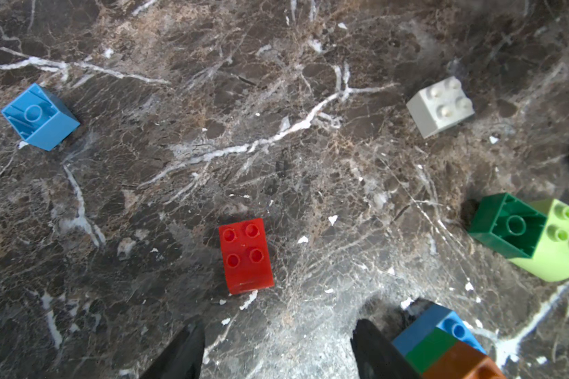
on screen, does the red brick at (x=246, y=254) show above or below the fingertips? above
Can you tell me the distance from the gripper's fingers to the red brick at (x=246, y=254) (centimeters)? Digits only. 6.8
